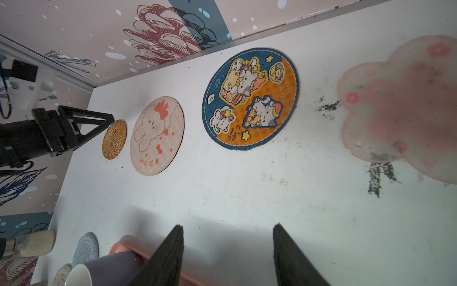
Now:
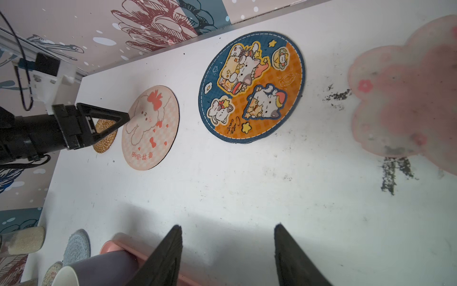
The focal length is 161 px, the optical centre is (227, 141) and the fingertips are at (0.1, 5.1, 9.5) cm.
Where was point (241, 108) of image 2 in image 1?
[241, 118]
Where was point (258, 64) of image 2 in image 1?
[256, 77]
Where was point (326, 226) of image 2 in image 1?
[319, 227]
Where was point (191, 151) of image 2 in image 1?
[195, 157]
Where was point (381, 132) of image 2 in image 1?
[368, 139]
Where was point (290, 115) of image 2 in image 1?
[286, 124]
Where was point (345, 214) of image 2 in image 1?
[336, 215]
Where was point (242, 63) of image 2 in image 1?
[242, 76]
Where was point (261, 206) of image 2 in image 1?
[259, 208]
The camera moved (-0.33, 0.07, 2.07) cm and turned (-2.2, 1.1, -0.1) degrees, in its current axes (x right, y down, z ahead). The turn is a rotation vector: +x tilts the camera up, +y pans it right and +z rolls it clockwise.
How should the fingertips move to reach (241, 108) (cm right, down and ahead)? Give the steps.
In image 1: (241, 118)
Lens distortion: small
With the camera's turn undone = (241, 118) rotated by (2.2, -1.1, 0.1) degrees = (238, 112)
Parallax in y = 112 − 108 = 4 px, too small to triangulate
Depth ≈ 25.7 cm
Right of the camera ≈ 2.4 cm
Down from the camera ≈ -4.9 cm
From the fingertips = (right, down, depth) − fingertips = (2.4, -4.9, 25.7) − (0.1, 5.1, 9.5) = (2.3, -10.0, 16.2) cm
Between the fingers? no
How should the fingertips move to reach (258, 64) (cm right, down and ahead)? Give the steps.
In image 1: (256, 77)
Lens distortion: small
With the camera's turn undone = (256, 77) rotated by (2.2, -1.1, 0.1) degrees = (253, 70)
Parallax in y = 70 − 64 = 6 px, too small to triangulate
Depth ≈ 26.2 cm
Right of the camera ≈ 5.1 cm
Down from the camera ≈ -11.7 cm
From the fingertips = (right, down, depth) − fingertips = (5.1, -11.7, 26.2) − (0.1, 5.1, 9.5) = (5.0, -16.8, 16.7) cm
Between the fingers? no
